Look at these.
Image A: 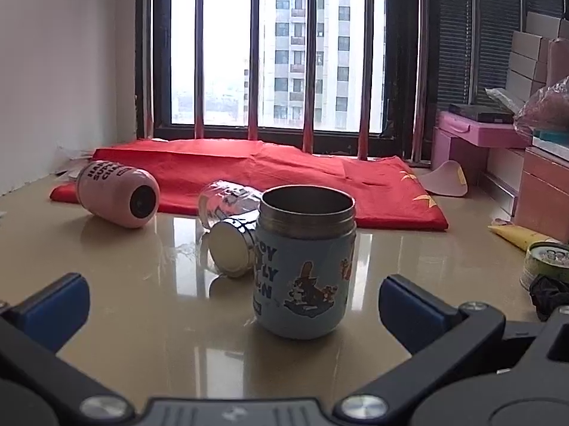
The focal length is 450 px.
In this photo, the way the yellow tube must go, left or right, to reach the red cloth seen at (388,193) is left.
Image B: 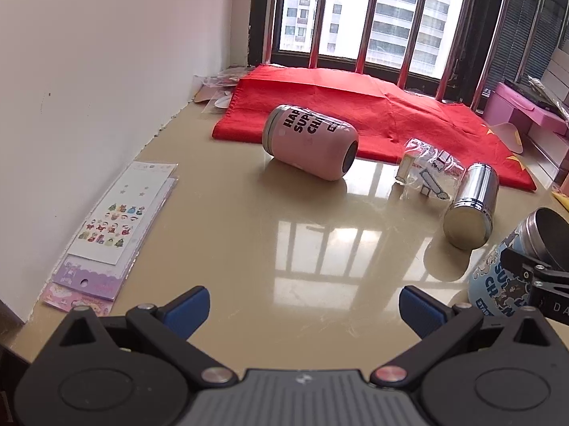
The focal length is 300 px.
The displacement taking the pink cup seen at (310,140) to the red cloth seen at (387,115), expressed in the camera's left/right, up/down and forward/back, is 15cm to the right, 10cm up and 19cm forward.
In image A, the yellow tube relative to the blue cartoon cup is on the right.
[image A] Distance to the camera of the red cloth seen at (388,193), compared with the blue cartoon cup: farther.
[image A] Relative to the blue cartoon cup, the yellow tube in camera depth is farther.
